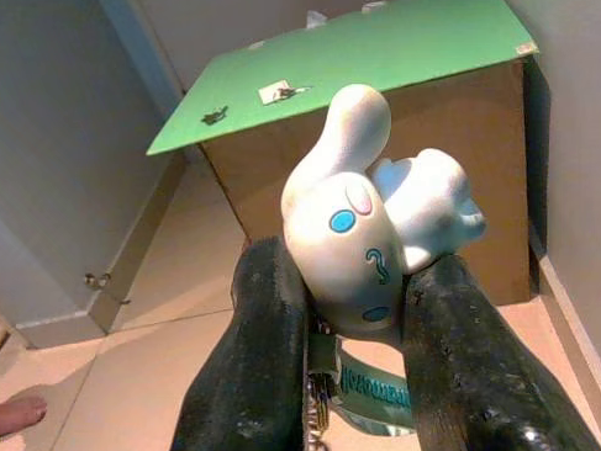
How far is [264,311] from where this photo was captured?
0.070 metres

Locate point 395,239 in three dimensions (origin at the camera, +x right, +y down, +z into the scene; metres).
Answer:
(0.016, 0.002, 0.083)

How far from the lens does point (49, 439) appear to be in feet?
3.487

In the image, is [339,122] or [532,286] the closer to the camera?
[339,122]

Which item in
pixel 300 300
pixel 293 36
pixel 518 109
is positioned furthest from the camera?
pixel 293 36

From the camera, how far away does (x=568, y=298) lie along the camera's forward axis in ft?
2.558

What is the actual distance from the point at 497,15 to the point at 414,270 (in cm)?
79.5

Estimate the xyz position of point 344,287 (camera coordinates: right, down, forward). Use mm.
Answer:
(7, 10, 81)

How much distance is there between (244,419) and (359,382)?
0.055m

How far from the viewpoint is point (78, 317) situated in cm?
122.6

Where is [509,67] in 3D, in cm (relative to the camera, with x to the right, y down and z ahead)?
(27.3, -20.7, 64.9)

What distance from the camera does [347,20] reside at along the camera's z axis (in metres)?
0.985

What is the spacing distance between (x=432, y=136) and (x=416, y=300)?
2.222 ft

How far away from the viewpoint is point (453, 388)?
0.062 meters

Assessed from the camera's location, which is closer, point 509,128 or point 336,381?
point 336,381

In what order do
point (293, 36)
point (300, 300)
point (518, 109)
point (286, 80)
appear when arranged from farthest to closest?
1. point (293, 36)
2. point (286, 80)
3. point (518, 109)
4. point (300, 300)

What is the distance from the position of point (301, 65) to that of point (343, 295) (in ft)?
2.734

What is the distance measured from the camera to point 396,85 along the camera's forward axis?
26.63 inches

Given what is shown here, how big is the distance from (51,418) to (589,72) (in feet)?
3.955

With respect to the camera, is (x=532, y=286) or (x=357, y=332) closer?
(x=357, y=332)

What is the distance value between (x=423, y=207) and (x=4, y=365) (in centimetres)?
154.3

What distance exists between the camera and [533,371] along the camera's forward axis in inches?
2.39

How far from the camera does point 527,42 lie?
2.135 ft
